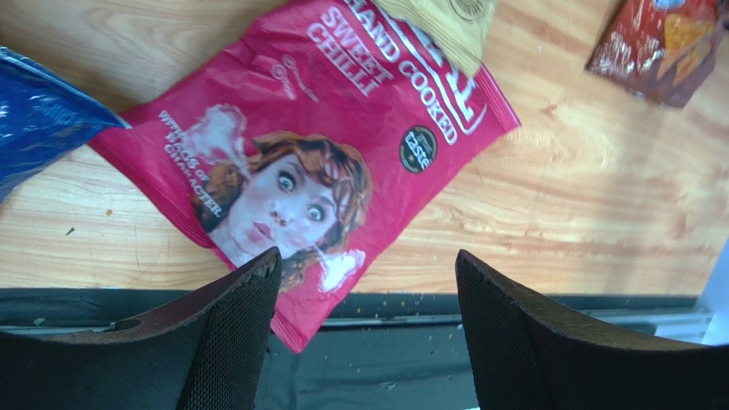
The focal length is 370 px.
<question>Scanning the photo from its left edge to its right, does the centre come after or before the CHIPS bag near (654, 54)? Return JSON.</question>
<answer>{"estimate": "before"}</answer>
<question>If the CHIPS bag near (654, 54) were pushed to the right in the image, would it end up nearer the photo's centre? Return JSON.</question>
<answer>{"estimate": "no"}</answer>
